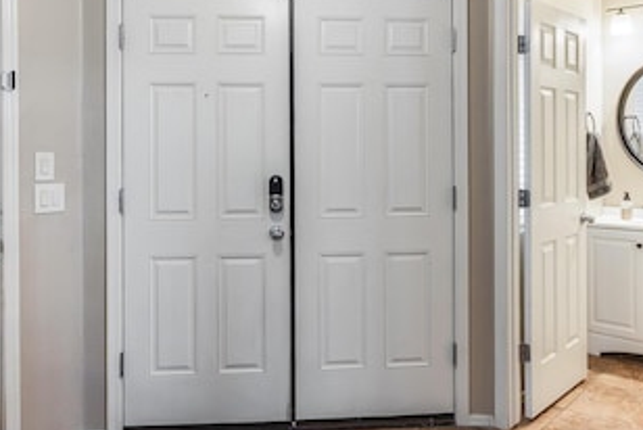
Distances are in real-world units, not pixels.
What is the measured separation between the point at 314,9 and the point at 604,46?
2275 millimetres

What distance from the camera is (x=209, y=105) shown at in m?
2.59

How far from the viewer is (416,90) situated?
2.61 m

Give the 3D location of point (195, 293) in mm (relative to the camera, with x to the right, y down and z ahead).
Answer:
(-569, 340, 2710)

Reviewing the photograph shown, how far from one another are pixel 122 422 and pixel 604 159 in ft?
10.7

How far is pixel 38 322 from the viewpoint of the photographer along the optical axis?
2583mm

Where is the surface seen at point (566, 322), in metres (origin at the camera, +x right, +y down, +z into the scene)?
(1.30, 0.55, 3.01)

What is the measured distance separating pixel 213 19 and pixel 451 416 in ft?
7.10

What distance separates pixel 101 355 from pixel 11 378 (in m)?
0.35

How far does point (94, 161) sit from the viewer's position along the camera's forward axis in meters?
2.62

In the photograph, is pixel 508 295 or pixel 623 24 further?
pixel 623 24

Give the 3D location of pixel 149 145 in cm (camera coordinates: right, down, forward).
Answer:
(-78, -33, 262)

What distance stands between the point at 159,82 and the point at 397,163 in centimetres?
115

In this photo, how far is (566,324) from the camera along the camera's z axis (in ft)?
9.87

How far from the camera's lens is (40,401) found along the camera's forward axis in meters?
2.62

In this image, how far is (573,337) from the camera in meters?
3.08

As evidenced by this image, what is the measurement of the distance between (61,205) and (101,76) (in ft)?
1.96

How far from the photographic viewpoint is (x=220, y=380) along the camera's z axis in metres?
2.75

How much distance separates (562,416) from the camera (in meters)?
2.86

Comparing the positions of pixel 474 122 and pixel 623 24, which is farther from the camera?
pixel 623 24

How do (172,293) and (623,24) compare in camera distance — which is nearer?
(172,293)
